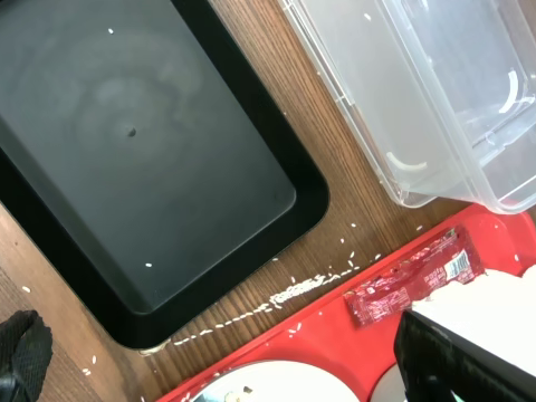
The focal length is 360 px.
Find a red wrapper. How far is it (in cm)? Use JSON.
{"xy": [443, 261], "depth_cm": 32.0}
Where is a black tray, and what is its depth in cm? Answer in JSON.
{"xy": [99, 102], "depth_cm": 27.5}
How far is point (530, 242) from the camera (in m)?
0.34
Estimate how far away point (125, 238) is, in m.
0.28
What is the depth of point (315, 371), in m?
0.31
